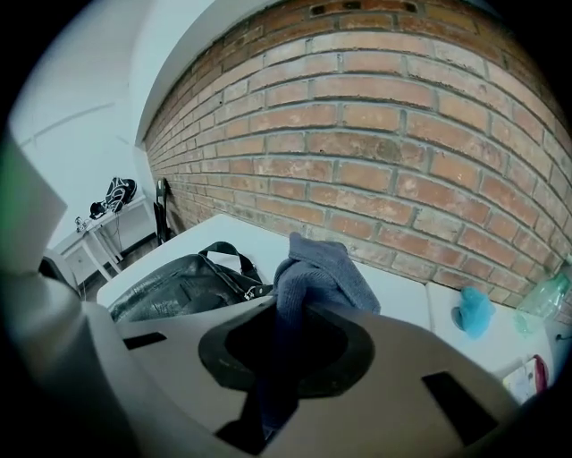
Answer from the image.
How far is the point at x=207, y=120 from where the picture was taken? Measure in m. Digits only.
0.38

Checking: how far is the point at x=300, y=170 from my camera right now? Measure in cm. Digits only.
31

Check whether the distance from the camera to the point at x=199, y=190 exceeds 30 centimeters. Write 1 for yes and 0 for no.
1

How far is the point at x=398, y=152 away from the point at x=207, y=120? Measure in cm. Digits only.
61

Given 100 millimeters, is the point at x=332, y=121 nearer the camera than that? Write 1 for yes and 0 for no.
0

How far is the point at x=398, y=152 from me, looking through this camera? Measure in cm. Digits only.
19

